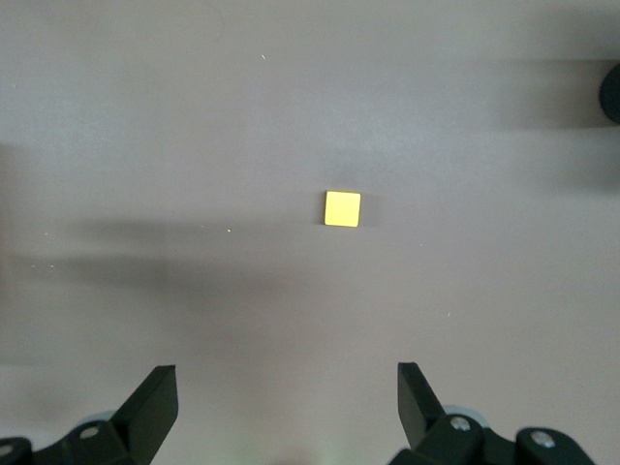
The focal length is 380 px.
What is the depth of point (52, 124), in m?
0.594
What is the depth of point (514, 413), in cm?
65.7
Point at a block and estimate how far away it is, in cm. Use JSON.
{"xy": [341, 208], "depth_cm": 55.9}
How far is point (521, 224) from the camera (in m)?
0.601
